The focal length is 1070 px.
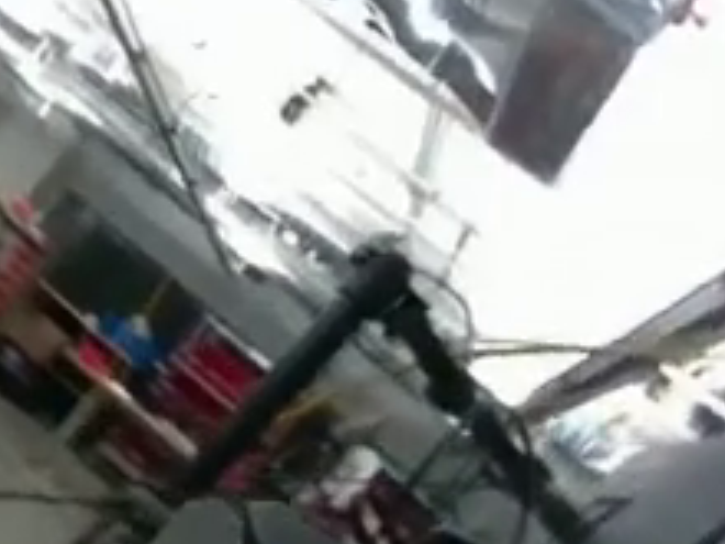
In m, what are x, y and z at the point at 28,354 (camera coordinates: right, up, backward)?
(-1.177, -0.286, -3.619)

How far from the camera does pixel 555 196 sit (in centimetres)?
361.5

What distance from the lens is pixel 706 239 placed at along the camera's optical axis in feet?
11.23

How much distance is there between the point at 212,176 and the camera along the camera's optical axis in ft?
12.24

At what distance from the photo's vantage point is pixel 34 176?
3.67 m

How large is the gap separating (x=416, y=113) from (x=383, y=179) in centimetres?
24.1

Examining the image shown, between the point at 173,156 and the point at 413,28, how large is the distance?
3.027 feet

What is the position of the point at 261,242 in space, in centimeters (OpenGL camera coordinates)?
(-36.2, 10.1, -375.2)

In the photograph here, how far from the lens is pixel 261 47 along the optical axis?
3676 mm

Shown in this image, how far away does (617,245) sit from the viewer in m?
3.61

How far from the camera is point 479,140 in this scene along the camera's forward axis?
360.3 centimetres

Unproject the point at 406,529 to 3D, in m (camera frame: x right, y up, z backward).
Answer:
(0.022, -0.138, -0.578)

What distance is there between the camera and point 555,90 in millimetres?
3276

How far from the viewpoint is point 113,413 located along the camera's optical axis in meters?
3.60
